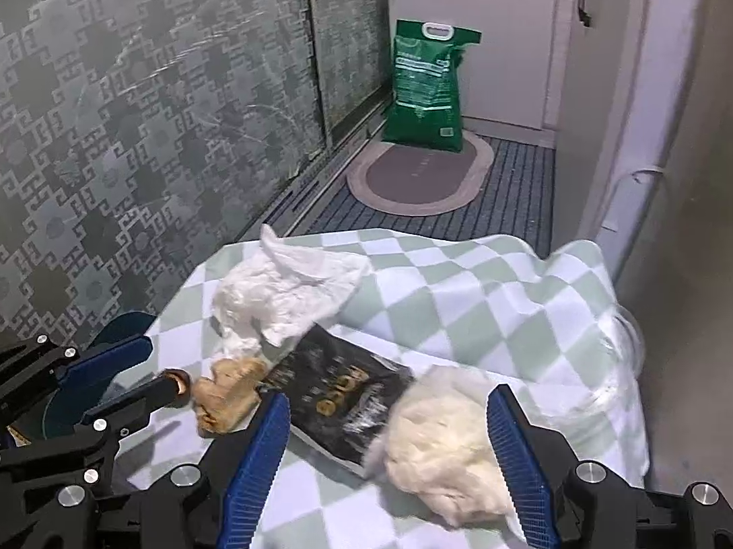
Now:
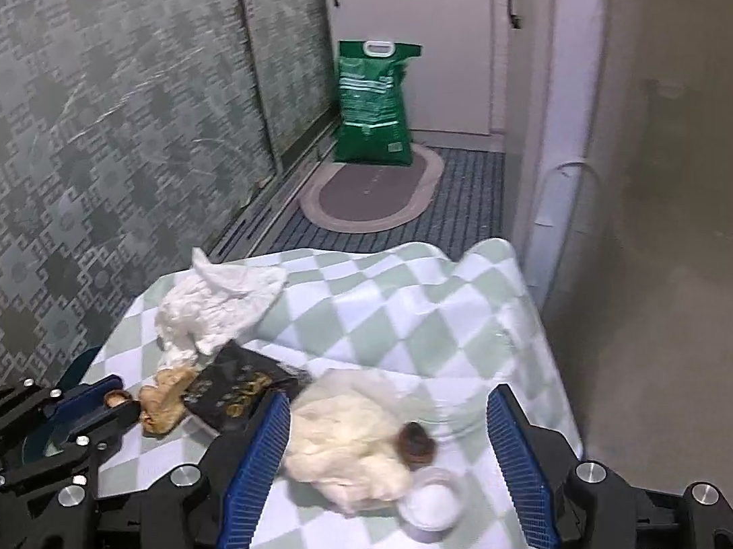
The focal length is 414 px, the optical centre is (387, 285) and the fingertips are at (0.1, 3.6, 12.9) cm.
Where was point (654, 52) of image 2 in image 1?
out of view
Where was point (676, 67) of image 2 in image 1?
out of view
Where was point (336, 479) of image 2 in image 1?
[444, 489]
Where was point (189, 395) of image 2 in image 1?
[267, 387]
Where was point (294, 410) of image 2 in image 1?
[397, 410]
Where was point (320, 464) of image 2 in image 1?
[429, 473]
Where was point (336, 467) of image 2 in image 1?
[446, 477]
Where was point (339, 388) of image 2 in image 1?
[441, 387]
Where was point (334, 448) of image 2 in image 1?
[444, 455]
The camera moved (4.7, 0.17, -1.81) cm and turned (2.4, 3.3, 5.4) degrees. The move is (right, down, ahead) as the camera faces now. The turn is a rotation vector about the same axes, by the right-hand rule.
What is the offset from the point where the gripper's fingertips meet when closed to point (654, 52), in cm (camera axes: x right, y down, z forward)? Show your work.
Match in image 1: out of view, so can't triangulate
Estimated depth: about 19.7 cm
Right of the camera: about 17.6 cm
Down from the camera: about -15.4 cm
From the fingertips = (right, down, depth) - fingertips = (17.6, -15.4, 19.7) - (0.1, 3.6, 12.9) = (17.5, -19.0, 6.8) cm
Between the fingers? no
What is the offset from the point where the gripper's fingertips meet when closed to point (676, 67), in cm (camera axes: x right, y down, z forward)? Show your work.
Match in image 1: out of view, so can't triangulate
Estimated depth: about 16.8 cm
Right of the camera: about 16.5 cm
Down from the camera: about -12.4 cm
From the fingertips = (right, down, depth) - fingertips = (16.5, -12.4, 16.8) - (0.1, 3.6, 12.9) = (16.4, -16.0, 3.9) cm
Between the fingers? no
